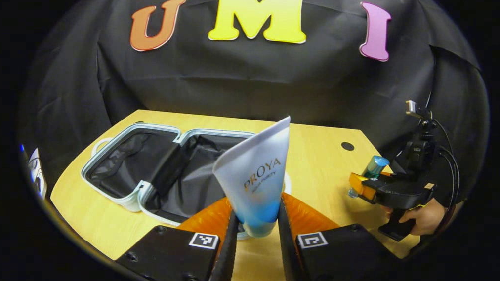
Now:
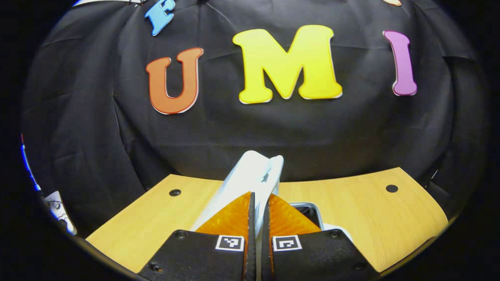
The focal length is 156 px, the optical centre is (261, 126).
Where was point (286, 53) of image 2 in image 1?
[258, 3]
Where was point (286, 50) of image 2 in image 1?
[259, 0]
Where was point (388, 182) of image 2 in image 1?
[344, 139]
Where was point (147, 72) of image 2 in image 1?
[132, 19]
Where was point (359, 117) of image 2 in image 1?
[320, 65]
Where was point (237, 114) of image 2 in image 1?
[205, 49]
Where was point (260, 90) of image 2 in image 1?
[228, 29]
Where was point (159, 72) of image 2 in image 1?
[143, 17]
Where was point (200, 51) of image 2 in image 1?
[183, 0]
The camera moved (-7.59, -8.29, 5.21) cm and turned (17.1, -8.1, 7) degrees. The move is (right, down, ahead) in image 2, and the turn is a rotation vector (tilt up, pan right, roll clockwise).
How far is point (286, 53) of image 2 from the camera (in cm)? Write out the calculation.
In image 1: (258, 3)
Lens distortion: too large to triangulate
Depth ≈ 43.4 cm
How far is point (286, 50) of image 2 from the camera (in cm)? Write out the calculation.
In image 1: (259, 0)
Lens distortion: too large to triangulate
Depth ≈ 43.2 cm
